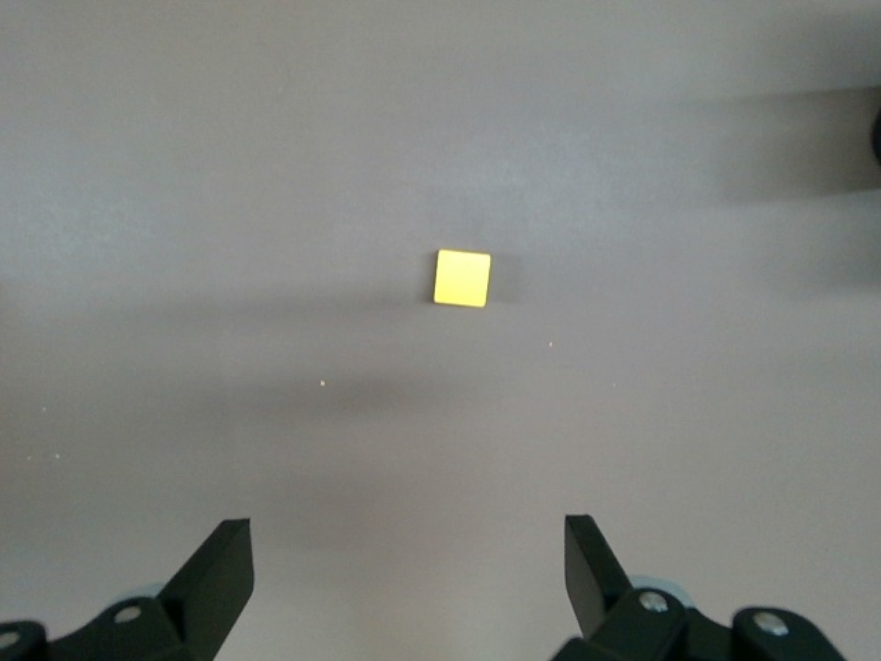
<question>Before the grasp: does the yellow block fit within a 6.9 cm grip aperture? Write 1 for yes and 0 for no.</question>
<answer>1</answer>
